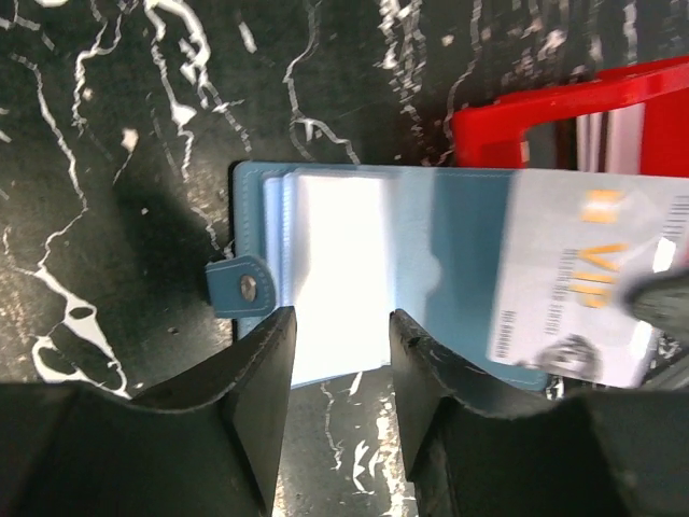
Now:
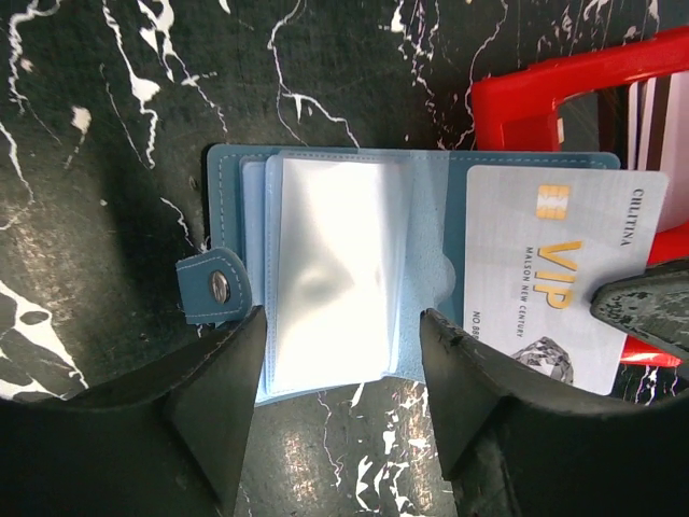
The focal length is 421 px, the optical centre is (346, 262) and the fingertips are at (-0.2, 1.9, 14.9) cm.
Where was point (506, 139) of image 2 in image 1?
[481, 159]
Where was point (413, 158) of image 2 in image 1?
[404, 174]
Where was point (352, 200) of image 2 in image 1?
[356, 209]
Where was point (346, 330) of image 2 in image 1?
[349, 322]
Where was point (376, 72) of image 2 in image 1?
[372, 102]
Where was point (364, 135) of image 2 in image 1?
[363, 154]
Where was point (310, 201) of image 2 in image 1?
[322, 210]
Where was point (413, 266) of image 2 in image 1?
[404, 266]
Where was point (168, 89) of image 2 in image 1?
[202, 115]
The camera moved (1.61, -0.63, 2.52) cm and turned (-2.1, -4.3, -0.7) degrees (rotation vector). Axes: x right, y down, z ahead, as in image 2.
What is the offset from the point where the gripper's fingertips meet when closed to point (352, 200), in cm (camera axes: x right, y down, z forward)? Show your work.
Same point in image 1: (356, 209)
Lens distortion: small
Corrected for the turn = (356, 209) rotated by (2.1, 4.3, 0.7) degrees = (389, 193)
Shift in x = 389 - 352 = 37 px
Pixels from centre = 389 - 346 = 43 px
Depth = (focal length * move right - pixels from centre * move ahead) / shift = (421 * 1.61 - 43 * 2.52) / 37 = (677.81 - 108.36) / 37 = 569.45 / 37 = 15.4 cm
Right of the camera = (x - centre x) * depth / focal length = (352 - 346) * 15.4 / 421 = 0.2 cm
Down from the camera = (y - centre y) * depth / focal length = (200 - 262) * 15.4 / 421 = -2.3 cm
From the fingertips = (right, down, depth) - fingertips = (0.2, -2.3, 15.4) - (-0.2, 1.9, 14.9) = (0.4, -4.2, 0.5) cm
Between the fingers? no
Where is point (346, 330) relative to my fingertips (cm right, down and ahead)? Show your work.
Same point in image 1: (349, 322)
Lens distortion: small
Corrected for the turn = (349, 322) rotated by (2.1, 4.3, 0.7) degrees = (380, 307)
Shift in x = 380 - 346 = 34 px
Pixels from centre = 380 - 346 = 34 px
Depth = (focal length * move right - pixels from centre * move ahead) / shift = (421 * 1.61 - 34 * 2.52) / 34 = (677.81 - 85.68) / 34 = 592.13 / 34 = 17.4 cm
Right of the camera = (x - centre x) * depth / focal length = (346 - 346) * 17.4 / 421 = 0.0 cm
Down from the camera = (y - centre y) * depth / focal length = (330 - 262) * 17.4 / 421 = 2.8 cm
From the fingertips = (right, down, depth) - fingertips = (0.0, 2.8, 17.4) - (-0.2, 1.9, 14.9) = (0.2, 0.9, 2.5) cm
Between the fingers? no
